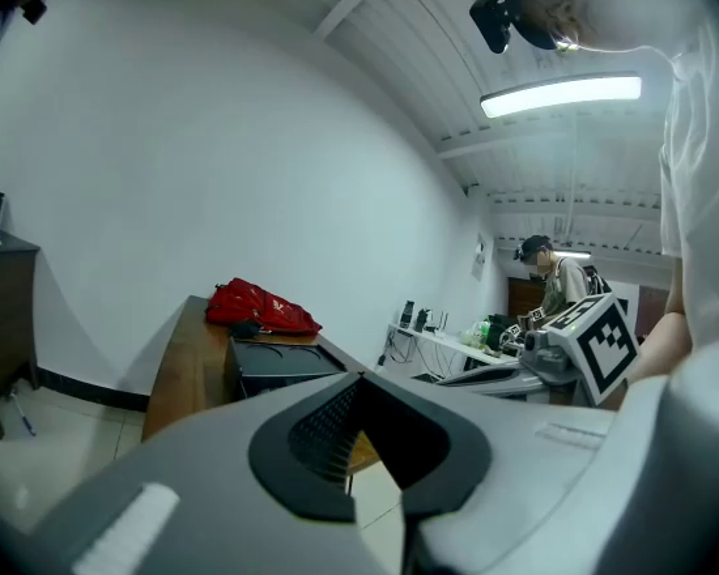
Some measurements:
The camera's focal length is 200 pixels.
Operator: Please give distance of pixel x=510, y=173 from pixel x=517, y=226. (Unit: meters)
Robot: 1.599 meters
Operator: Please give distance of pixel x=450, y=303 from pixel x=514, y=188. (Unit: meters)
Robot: 1.937 meters
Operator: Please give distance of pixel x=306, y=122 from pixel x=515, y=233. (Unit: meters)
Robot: 4.302 meters
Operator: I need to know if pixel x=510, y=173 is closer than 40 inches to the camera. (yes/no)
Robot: no
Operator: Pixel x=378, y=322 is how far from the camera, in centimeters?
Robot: 168.2 centimeters
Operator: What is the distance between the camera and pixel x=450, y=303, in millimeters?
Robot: 2407 millimeters
